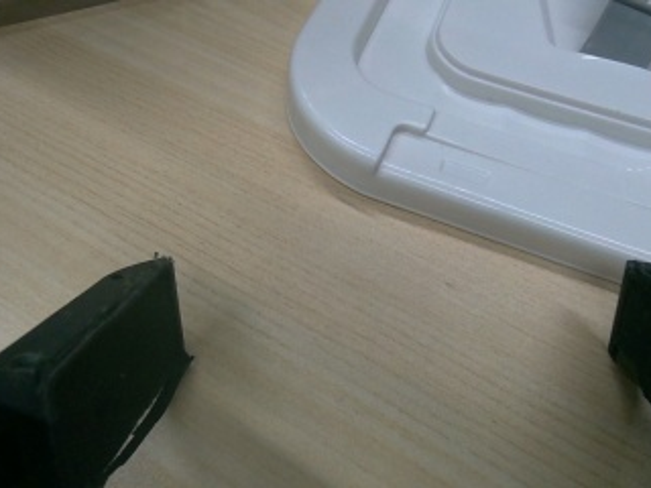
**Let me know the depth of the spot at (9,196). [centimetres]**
It's roughly 12.1 centimetres from the lens.

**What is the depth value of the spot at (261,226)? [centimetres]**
Roughly 11.2 centimetres.

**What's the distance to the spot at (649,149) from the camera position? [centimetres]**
The spot at (649,149) sits about 10.8 centimetres away.

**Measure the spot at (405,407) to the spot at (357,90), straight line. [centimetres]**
7.7 centimetres or so.

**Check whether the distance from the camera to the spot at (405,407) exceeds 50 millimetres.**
yes

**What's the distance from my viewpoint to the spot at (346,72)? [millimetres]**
The spot at (346,72) sits about 117 millimetres away.

